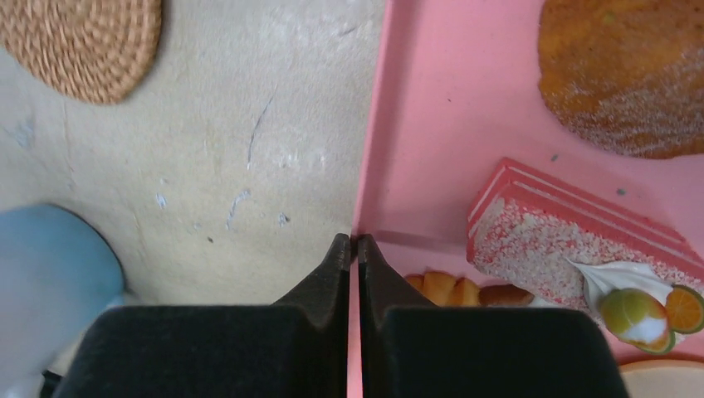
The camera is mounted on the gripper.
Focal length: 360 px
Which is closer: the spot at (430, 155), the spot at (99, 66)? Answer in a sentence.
The spot at (430, 155) is closest.

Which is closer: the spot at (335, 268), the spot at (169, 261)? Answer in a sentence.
The spot at (335, 268) is closest.

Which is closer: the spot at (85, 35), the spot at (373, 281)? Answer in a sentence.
The spot at (373, 281) is closest.

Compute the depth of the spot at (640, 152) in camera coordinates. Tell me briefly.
Approximately 104 millimetres.

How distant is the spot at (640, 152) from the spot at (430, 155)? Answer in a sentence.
That's roughly 63 millimetres.

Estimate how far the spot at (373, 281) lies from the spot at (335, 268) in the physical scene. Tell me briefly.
Around 15 millimetres.

